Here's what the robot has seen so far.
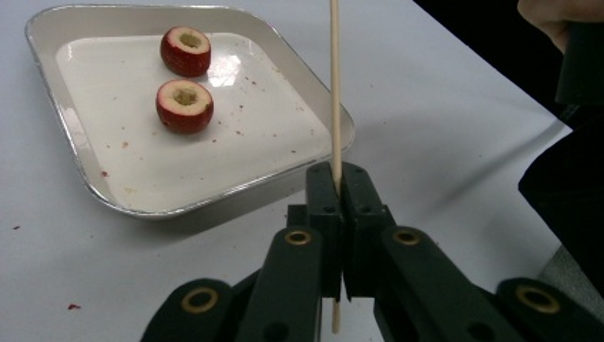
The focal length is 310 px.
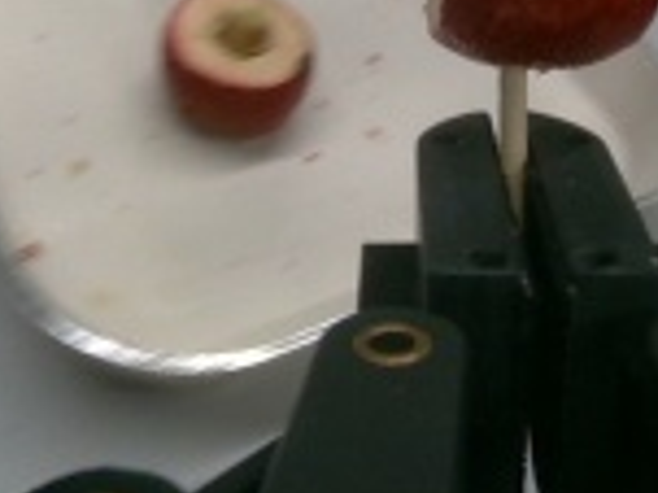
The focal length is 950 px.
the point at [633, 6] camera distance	0.08 metres.
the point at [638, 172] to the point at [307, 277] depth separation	0.04 metres.
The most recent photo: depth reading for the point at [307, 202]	0.18 metres.
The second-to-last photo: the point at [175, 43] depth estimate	0.18 metres.
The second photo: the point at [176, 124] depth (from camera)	0.18 metres.
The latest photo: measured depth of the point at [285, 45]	0.18 metres.
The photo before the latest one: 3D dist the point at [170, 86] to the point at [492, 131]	0.29 metres.
